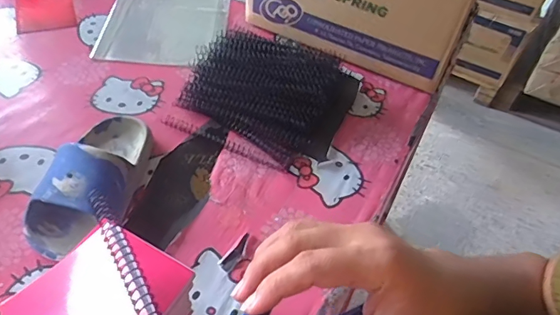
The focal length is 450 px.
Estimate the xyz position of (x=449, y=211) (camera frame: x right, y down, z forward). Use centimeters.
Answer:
(59.5, 19.1, 158.2)

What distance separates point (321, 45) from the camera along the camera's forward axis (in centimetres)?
64.9

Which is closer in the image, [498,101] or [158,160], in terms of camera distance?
[158,160]

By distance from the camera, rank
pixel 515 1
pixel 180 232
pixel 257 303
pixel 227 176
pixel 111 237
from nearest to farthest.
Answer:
pixel 257 303 < pixel 111 237 < pixel 180 232 < pixel 227 176 < pixel 515 1

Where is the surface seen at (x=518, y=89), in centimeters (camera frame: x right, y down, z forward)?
(100.8, -28.6, 189.0)

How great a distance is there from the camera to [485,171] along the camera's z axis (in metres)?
1.726

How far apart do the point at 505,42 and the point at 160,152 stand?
68.32 inches

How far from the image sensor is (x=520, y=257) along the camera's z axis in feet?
1.262

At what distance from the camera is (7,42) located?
2.018 feet

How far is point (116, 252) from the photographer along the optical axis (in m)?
0.273

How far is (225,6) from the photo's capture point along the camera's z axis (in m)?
0.725

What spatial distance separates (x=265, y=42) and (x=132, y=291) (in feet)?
1.308

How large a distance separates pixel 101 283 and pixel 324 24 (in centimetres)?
47.8

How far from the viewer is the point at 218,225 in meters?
0.454

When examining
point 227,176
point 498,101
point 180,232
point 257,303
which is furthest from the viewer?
point 498,101

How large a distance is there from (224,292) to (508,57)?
1.825 metres

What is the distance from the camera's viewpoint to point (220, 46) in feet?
1.890

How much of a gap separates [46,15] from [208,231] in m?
0.453

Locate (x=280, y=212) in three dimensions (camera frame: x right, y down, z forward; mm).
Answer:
(1, 57, 469)

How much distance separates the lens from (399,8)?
0.564 m

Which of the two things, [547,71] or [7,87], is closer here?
[7,87]

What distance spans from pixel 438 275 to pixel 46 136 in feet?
1.464

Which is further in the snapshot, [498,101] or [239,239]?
[498,101]
